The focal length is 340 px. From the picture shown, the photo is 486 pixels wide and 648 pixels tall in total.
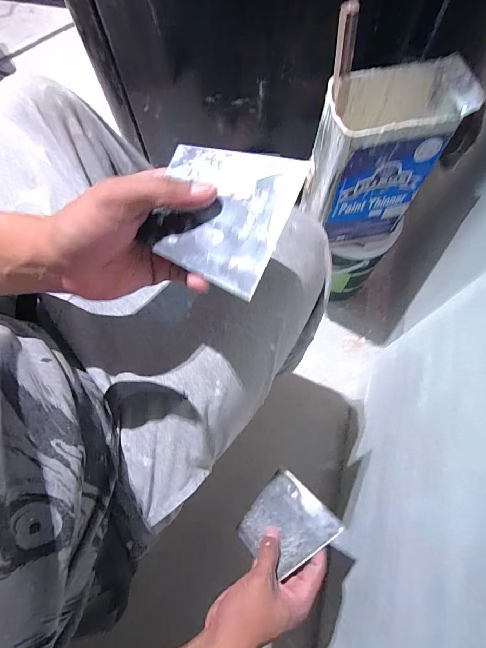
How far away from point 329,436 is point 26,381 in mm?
628

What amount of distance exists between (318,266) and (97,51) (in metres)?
0.70

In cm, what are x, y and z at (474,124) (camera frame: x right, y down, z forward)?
(29.9, -25.7, 44.6)

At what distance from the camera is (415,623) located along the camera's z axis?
13.08 inches

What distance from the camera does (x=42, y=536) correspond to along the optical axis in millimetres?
232

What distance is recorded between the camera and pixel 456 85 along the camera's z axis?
43.8 centimetres

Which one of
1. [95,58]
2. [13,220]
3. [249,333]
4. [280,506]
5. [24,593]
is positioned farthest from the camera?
[95,58]

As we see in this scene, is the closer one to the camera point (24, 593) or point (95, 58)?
point (24, 593)

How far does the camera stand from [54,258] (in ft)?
0.77

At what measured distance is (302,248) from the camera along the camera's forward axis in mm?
325

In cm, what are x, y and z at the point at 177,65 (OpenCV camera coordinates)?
(-13.5, -53.1, 70.9)

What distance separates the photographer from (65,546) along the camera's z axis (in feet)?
0.77

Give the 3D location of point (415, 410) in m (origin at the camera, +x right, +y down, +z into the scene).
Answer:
(0.223, 0.112, 0.444)

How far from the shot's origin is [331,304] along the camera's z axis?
832 mm

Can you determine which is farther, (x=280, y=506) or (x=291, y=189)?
(x=280, y=506)

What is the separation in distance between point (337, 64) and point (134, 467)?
19.96 inches

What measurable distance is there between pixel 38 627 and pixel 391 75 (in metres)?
0.66

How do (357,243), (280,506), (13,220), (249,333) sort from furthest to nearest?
(357,243), (280,506), (249,333), (13,220)

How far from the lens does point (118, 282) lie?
0.866ft

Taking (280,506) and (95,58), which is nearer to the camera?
(280,506)

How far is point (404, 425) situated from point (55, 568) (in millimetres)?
422

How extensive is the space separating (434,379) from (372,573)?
0.894 feet

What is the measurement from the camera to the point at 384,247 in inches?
24.91
